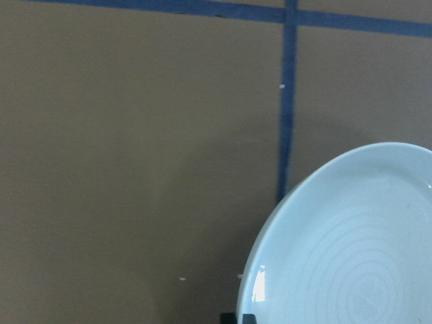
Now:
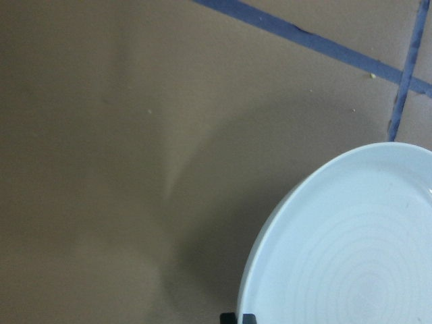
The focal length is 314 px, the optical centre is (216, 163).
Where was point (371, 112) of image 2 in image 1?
out of view
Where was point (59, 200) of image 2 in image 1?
out of view
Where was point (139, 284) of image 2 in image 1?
out of view
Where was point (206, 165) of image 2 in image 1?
out of view
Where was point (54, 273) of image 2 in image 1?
out of view
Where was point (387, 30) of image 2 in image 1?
out of view
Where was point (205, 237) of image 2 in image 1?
out of view
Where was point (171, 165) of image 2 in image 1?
out of view
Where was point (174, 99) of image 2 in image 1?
out of view
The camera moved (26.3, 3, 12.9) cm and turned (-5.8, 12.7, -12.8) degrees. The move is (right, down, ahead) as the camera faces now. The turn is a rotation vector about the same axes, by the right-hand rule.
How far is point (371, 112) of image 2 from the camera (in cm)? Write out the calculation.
Same point in image 1: out of view, so can't triangulate
Estimated depth ≈ 22.0 cm
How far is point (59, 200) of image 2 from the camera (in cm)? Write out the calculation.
Same point in image 1: out of view, so can't triangulate
Estimated depth ≈ 15.3 cm
